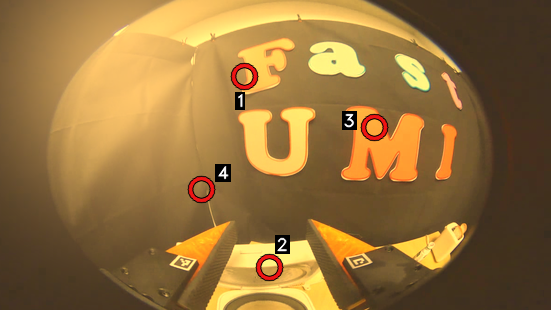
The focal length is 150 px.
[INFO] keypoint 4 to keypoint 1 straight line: 687 mm
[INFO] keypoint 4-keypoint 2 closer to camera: Keypoint 2
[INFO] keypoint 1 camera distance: 587 mm
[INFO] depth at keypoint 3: 440 mm
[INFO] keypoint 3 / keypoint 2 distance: 545 mm
